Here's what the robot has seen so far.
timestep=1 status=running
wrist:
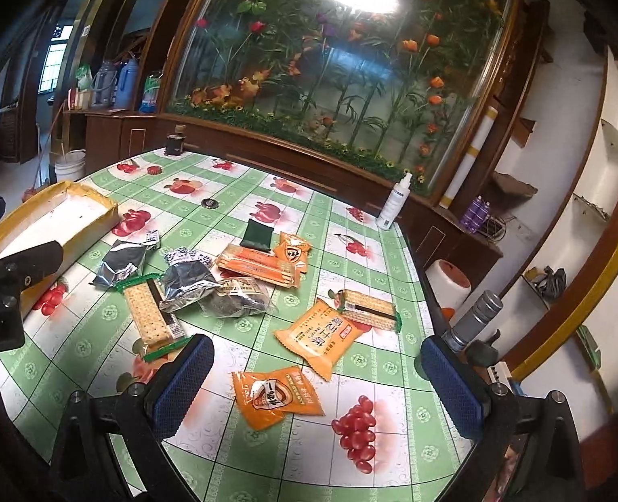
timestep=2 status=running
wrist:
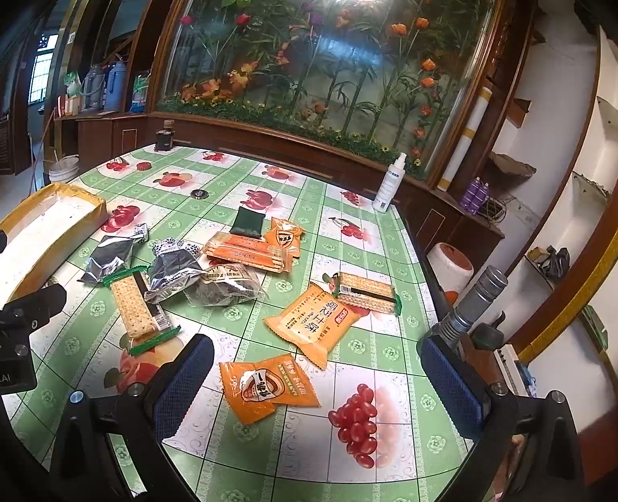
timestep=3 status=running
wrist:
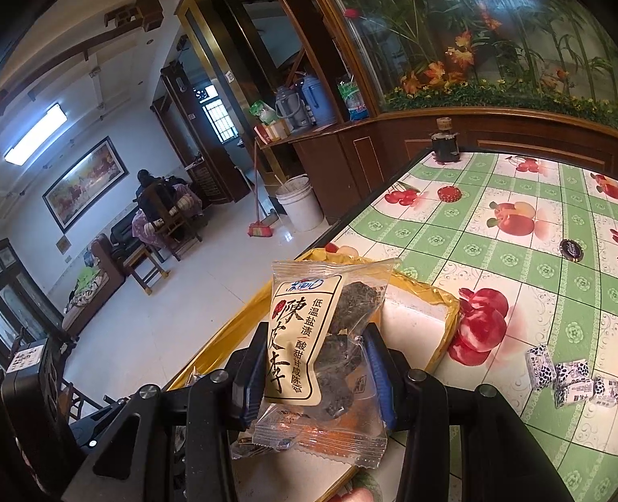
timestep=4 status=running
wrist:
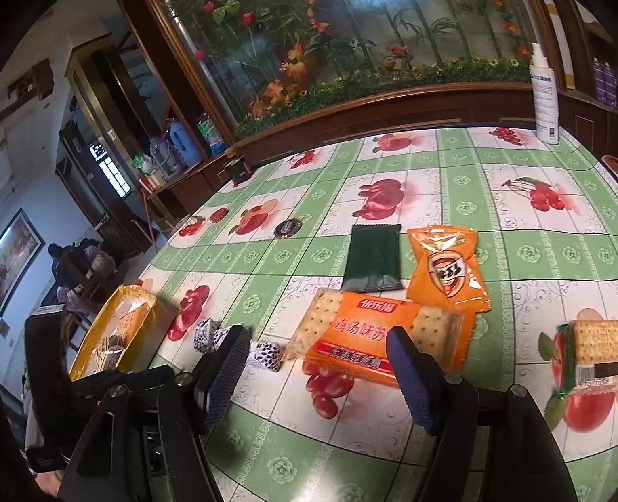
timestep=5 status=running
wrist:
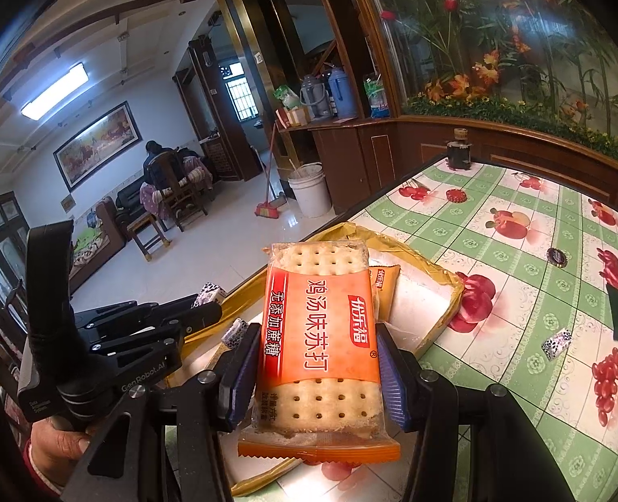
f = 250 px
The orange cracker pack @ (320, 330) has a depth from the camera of 10.7 cm.
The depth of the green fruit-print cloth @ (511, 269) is 23.2 cm.
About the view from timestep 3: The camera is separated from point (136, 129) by 349.1 cm.
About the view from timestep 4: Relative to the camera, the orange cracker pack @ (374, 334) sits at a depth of 14.5 cm.
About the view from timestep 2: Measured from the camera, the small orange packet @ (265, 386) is 19.5 cm away.
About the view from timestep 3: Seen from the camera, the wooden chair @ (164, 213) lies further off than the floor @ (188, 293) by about 55.5 cm.
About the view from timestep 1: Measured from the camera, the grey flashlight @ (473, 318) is 24.2 cm away.
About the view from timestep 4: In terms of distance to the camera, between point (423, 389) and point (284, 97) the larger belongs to point (284, 97).
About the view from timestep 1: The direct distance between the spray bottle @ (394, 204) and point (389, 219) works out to 4.6 cm.
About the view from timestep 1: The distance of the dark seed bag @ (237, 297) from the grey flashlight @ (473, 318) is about 27.9 cm.
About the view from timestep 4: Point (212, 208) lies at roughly 53.6 cm from the camera.
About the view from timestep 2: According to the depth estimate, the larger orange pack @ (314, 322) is 27.0 cm from the camera.
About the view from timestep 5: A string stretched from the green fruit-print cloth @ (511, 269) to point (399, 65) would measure 135.7 cm.
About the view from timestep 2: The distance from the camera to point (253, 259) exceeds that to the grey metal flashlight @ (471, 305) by 7.9 cm.
